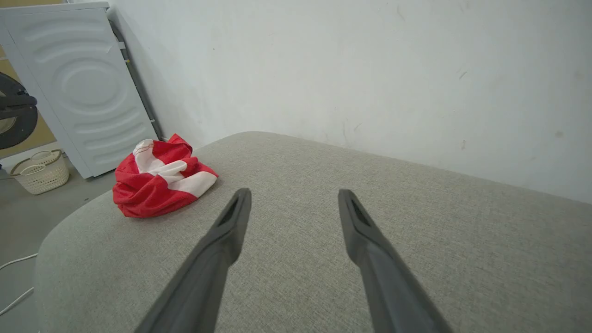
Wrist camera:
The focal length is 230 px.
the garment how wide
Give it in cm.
14
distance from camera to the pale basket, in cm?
126
